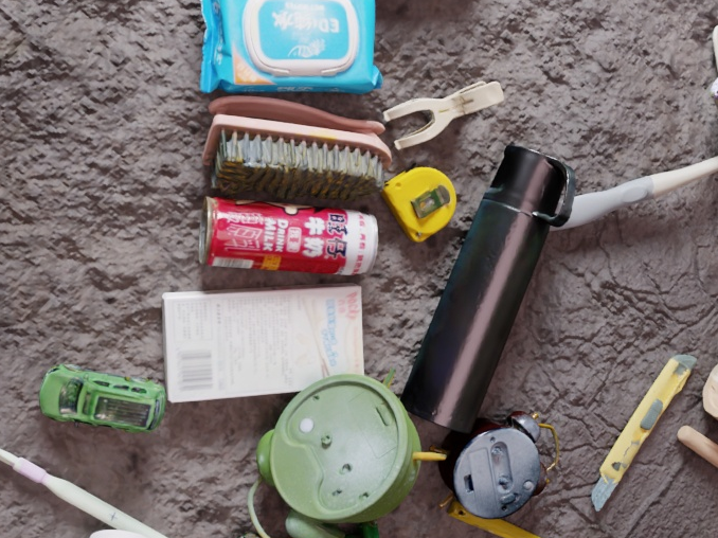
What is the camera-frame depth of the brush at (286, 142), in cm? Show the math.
Edge pixels: (205, 142), (391, 162)
Actual size across the view ≈ 14.7 cm
Size in the image = √((391 − 205)² + (162 − 142)²) = 187 px
Focal length ≈ 970 px
Depth = focal length × actual size ÷ size in the image = 970 × 14.7 ÷ 187 = 76.3 cm
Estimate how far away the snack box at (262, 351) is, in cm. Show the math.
Edge pixels: (164, 347), (363, 340)
Actual size across the view ≈ 16.1 cm
Size in the image = √((363 − 164)² + (347 − 340)²) = 199 px
Depth = focal length × actual size ÷ size in the image = 970 × 16.1 ÷ 199 = 78.5 cm
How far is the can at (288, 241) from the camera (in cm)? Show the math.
Edge pixels: (202, 231), (377, 246)
Actual size across the view ≈ 14.0 cm
Size in the image = √((377 − 202)² + (246 − 231)²) = 176 px
Depth = focal length × actual size ÷ size in the image = 970 × 14.0 ÷ 176 = 77.2 cm
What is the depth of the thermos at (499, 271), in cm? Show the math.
Edge pixels: (548, 156), (428, 421)
Actual size across the view ≈ 24.6 cm
Size in the image = √((548 − 428)² + (421 − 156)²) = 291 px
Depth = focal length × actual size ÷ size in the image = 970 × 24.6 ÷ 291 = 82.0 cm
